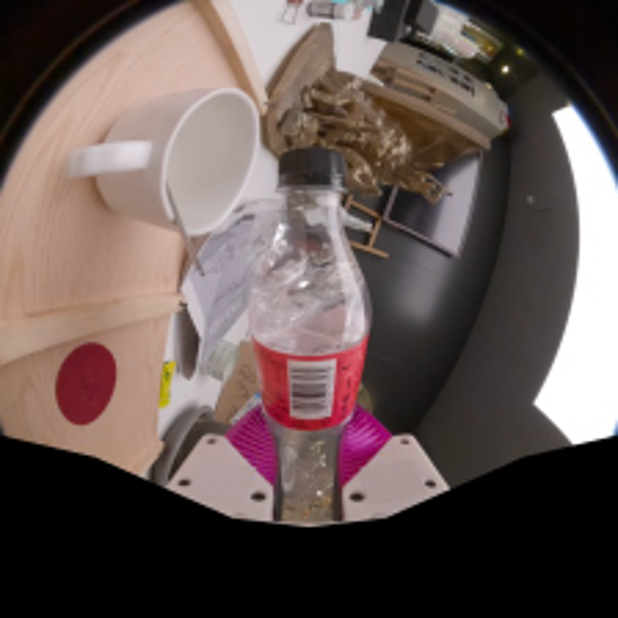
> Find the white ceramic mug. Give the pixel, then the depth in cm.
(x=188, y=153), 14 cm
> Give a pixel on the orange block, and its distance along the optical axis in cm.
No orange block in view, so I can't say.
> Please report the distance between the lens and the point at (x=244, y=382). [cm] Roughly is fine.
Around 68 cm.
> From the viewpoint of this shot, is the point at (x=166, y=315) under 60 cm away?
yes
